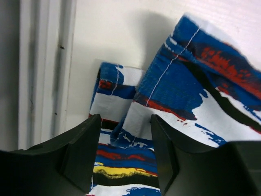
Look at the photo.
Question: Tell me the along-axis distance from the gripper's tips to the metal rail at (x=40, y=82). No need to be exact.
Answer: Around 0.03 m to go.

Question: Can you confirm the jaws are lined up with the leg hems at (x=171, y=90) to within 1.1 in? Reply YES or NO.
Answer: NO.

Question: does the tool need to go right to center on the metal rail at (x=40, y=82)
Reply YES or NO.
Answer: NO.

